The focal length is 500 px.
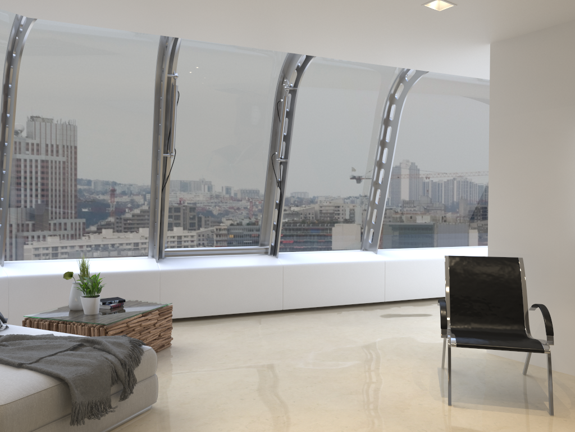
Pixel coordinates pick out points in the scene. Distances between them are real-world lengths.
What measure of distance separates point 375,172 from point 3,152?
4616 millimetres

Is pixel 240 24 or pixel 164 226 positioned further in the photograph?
pixel 164 226

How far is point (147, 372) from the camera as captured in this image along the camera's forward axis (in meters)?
3.29

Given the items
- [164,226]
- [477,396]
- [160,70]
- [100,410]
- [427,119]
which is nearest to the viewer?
[100,410]

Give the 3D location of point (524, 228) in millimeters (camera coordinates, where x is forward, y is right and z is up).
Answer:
(4409, 2096, -112)

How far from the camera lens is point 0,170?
529cm

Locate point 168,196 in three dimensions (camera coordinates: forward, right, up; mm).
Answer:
(6043, -1448, 242)

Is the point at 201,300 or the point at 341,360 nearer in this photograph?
the point at 341,360

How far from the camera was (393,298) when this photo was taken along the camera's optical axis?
23.0 ft

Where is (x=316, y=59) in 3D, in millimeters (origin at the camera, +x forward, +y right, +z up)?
(5994, 355, 1883)

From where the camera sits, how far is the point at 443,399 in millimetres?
3550

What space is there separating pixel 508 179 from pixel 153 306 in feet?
11.4

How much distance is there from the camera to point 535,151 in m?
4.32

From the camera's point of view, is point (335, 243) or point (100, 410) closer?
point (100, 410)

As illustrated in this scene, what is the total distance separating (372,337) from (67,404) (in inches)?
130

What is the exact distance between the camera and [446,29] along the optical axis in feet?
14.1

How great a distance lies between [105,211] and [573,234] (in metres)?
4.83

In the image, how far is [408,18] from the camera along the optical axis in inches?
160

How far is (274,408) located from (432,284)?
14.7ft

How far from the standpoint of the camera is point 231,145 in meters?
6.19

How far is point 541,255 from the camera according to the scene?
4.28m

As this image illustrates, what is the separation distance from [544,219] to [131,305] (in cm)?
380

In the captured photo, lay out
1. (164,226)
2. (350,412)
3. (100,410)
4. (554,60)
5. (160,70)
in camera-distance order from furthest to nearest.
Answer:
(164,226), (160,70), (554,60), (350,412), (100,410)
